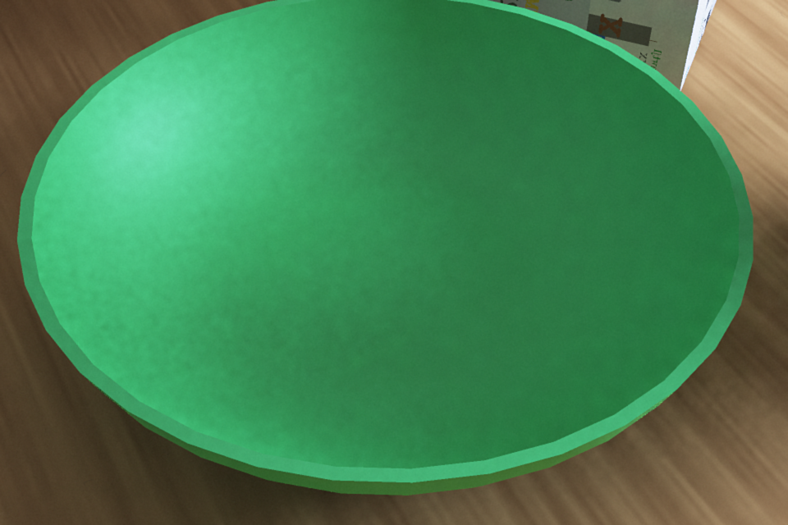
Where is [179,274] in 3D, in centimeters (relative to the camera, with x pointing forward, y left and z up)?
(30.2, 5.1, -0.3)

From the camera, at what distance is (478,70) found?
0.337 m

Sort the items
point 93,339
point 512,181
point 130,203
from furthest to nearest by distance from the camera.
1. point 512,181
2. point 130,203
3. point 93,339

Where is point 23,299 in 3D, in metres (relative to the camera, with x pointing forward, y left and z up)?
(0.306, 0.090, -0.009)

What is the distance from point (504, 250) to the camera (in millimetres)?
314

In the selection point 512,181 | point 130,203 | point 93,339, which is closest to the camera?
point 93,339

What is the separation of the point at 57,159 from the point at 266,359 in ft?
0.217

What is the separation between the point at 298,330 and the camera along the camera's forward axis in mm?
294

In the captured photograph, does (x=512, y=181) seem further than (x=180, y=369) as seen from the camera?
Yes

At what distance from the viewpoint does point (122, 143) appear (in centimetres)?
30.9

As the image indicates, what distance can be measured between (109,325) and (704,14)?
20.4 cm

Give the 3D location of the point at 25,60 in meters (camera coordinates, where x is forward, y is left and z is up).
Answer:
(0.377, 0.110, 0.060)

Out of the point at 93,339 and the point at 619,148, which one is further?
the point at 619,148

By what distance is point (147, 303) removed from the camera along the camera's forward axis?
0.290m

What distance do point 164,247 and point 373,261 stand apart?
0.051 m

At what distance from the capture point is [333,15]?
336 mm

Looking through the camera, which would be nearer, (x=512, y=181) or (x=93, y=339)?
(x=93, y=339)

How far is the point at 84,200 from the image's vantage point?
0.294 metres

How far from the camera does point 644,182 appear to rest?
308 mm

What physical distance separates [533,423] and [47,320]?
10.2 cm

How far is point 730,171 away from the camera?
28.5 centimetres

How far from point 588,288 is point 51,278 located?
0.124 m

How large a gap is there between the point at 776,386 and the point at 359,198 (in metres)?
0.113
